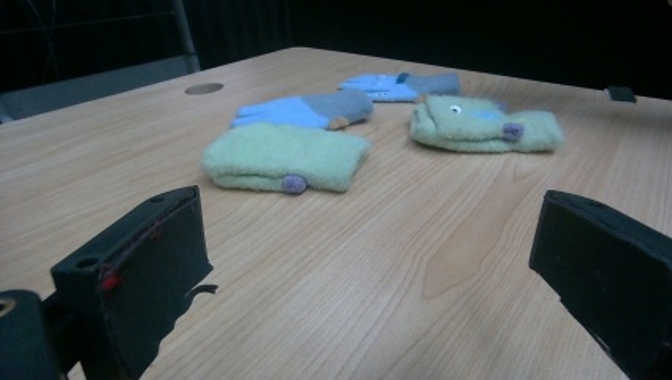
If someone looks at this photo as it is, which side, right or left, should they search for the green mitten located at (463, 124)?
right
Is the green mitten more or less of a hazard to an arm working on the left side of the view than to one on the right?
less
